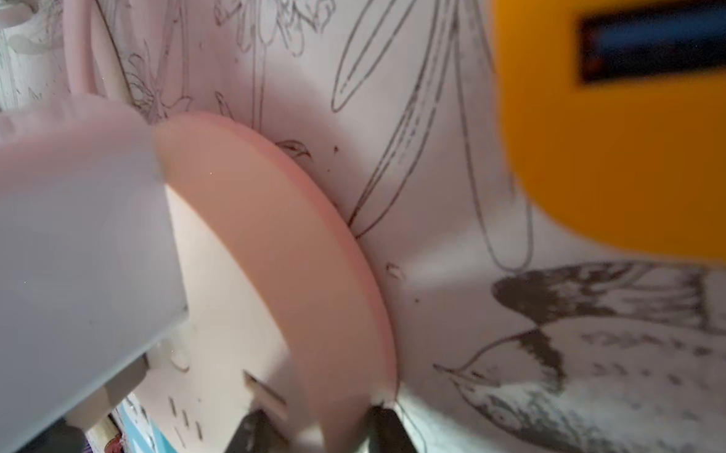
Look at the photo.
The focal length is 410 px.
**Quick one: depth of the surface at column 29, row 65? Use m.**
0.22

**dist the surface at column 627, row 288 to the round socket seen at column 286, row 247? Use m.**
0.06

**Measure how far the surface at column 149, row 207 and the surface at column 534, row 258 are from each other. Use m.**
0.07

